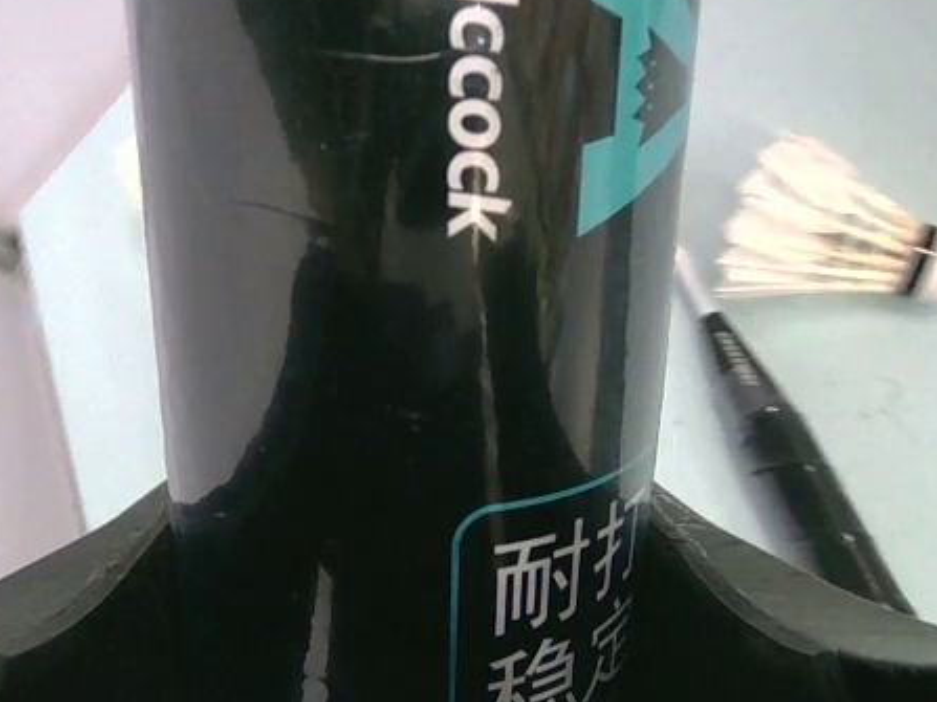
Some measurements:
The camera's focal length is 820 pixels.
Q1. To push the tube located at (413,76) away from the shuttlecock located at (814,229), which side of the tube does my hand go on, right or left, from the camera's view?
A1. right

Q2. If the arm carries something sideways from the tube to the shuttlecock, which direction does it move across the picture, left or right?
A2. right

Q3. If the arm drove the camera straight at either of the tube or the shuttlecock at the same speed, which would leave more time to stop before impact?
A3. the shuttlecock

